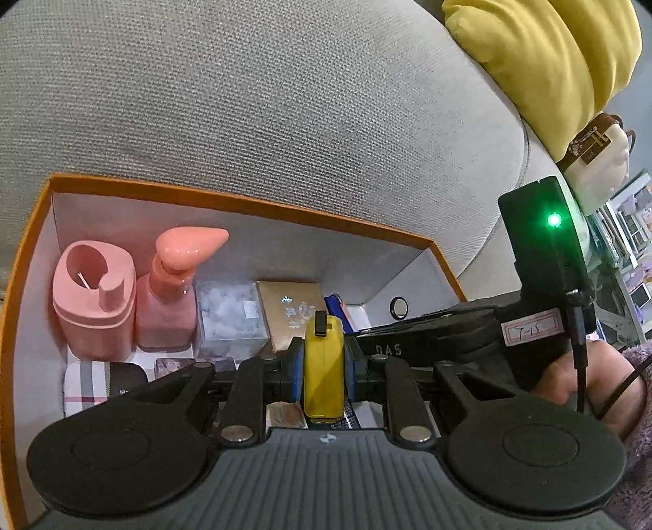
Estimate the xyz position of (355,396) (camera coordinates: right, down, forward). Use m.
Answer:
(0.010, 0.042, 0.101)

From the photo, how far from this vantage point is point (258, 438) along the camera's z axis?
60mm

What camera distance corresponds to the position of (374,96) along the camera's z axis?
173 mm

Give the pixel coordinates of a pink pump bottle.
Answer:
(167, 302)

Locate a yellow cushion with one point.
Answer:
[542, 53]

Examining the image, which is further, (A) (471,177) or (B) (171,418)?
(A) (471,177)

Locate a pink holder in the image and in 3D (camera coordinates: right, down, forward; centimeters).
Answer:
[94,294], at (-11.1, 0.8, 11.7)

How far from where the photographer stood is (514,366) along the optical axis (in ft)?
0.464

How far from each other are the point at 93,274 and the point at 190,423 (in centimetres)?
12.1

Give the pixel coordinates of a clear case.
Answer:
(230, 314)

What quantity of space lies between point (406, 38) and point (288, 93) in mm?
97

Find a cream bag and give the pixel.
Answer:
(595, 155)

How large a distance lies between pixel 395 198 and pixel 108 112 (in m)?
0.207

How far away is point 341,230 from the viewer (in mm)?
200

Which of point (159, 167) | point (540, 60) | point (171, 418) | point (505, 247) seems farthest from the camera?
point (505, 247)

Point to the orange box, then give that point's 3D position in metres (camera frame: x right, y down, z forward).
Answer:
(245,206), at (-0.043, -0.038, 0.157)

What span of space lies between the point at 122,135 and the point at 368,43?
6.01 inches

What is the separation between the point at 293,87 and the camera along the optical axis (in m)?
0.148

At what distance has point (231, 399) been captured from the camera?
75 mm

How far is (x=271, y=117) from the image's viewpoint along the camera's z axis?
0.502 feet

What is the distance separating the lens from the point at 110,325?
4.86 inches

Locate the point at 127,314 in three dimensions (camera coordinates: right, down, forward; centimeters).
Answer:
(-10.2, 1.9, 13.3)

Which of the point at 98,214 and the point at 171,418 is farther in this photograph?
the point at 98,214
